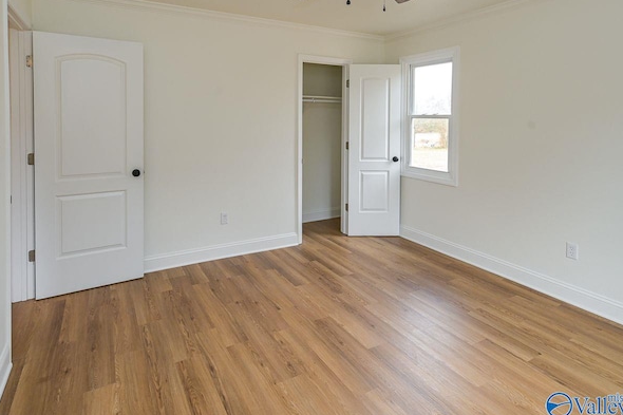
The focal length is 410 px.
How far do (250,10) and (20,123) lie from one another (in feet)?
7.35

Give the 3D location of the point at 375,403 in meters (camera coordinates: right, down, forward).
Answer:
(0.33, 1.01, 2.09)

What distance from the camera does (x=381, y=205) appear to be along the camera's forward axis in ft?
16.9

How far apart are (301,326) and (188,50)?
283 cm

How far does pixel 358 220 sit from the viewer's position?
17.1 feet

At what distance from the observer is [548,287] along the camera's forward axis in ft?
11.4

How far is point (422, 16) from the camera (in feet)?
13.5

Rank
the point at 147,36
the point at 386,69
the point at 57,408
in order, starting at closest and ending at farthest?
the point at 57,408
the point at 147,36
the point at 386,69

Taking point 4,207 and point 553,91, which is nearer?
point 4,207

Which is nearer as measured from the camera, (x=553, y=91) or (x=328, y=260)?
(x=553, y=91)

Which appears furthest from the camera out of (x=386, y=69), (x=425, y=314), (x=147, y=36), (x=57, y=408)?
(x=386, y=69)

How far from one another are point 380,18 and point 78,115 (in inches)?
120

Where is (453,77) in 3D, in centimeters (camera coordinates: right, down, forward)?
(150, -137, 428)

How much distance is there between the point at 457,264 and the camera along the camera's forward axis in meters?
4.21

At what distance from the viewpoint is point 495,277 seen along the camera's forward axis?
386cm

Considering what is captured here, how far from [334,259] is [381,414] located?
2.39 m

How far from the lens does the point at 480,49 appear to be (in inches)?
155

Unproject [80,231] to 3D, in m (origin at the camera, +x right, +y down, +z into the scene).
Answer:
(-1.96, 0.21, 3.45)

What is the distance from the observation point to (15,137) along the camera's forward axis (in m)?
3.16

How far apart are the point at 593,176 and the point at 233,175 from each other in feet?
10.7

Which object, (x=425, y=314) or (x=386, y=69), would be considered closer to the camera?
(x=425, y=314)

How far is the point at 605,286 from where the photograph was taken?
311cm

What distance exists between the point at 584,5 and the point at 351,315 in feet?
9.68
